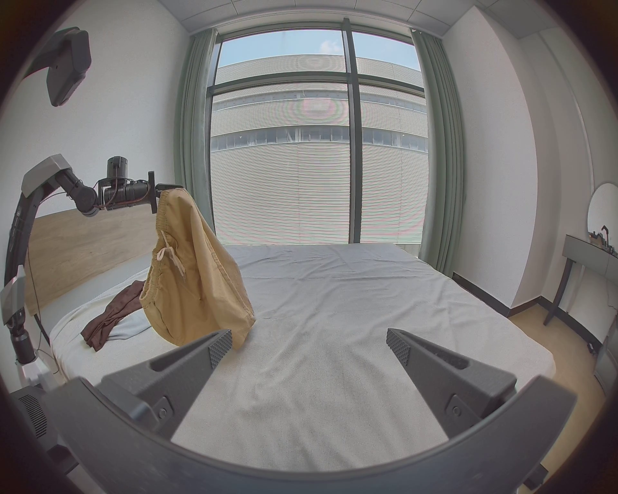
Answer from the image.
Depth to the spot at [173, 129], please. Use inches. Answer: 44.4 in
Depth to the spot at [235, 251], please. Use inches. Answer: 50.1 in
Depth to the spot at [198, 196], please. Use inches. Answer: 52.6 in
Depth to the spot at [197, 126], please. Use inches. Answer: 44.8 in
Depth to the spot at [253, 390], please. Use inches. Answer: 11.3 in
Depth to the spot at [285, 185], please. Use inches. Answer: 59.1 in
